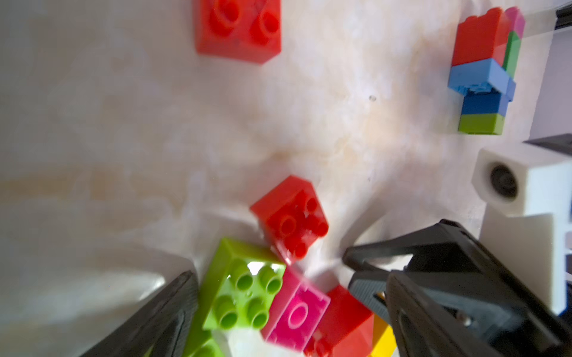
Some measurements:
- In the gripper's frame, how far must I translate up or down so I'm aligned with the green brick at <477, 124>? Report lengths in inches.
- The gripper's vertical error to the green brick at <477, 124>, expressed in its own frame, is 1.1 inches up.
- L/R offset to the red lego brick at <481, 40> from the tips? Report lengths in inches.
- For the red lego brick at <481, 40>: 7.4 inches right.
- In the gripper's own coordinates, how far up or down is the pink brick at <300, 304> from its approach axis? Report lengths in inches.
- The gripper's vertical error to the pink brick at <300, 304>, expressed in its own frame, is 1.1 inches down.
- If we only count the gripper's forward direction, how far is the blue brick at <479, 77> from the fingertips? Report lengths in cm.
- 15.1 centimetres from the fingertips.
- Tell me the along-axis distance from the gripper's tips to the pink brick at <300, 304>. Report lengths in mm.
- 8 millimetres ahead.
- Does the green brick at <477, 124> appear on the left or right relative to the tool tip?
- Right, as far as I can tell.
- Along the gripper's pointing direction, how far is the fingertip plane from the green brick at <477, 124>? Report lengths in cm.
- 16.7 centimetres.
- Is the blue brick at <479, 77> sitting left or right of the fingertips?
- Should be right.
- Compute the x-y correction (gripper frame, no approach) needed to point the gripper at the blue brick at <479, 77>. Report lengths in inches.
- Aligning the claw with the blue brick at <479, 77> in the gripper frame takes 7.4 inches right and 3.0 inches up.
